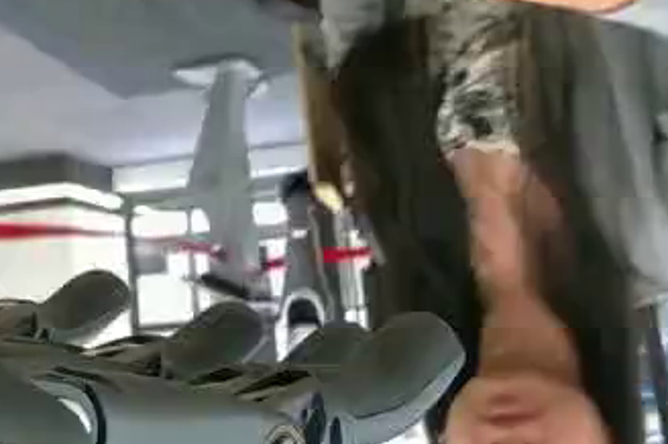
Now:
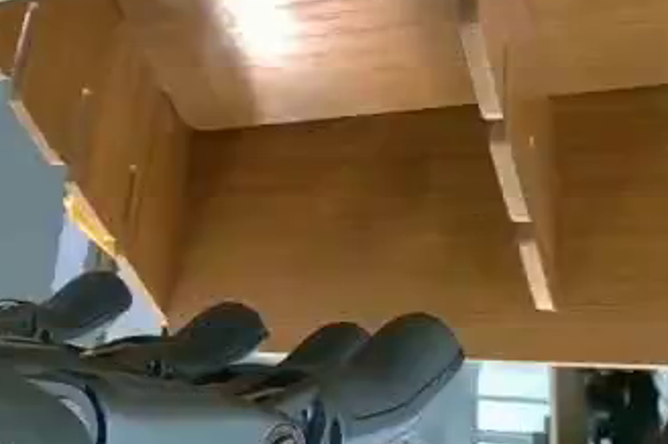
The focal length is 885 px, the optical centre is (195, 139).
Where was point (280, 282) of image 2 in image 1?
out of view
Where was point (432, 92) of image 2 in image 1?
out of view
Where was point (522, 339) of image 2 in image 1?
out of view
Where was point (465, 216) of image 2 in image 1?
out of view
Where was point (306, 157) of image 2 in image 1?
out of view
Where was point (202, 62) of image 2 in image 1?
out of view
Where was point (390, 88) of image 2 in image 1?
out of view
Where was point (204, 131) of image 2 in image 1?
out of view
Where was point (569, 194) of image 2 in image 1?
out of view
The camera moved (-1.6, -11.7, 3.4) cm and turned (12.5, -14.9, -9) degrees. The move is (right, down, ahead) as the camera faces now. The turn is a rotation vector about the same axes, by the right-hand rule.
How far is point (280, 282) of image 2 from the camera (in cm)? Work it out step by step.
Same point in image 1: out of view, so can't triangulate
Depth by eye ≈ 21.9 cm
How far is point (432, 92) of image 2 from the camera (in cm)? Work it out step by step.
Same point in image 1: out of view, so can't triangulate
Depth by eye ≈ 21.5 cm
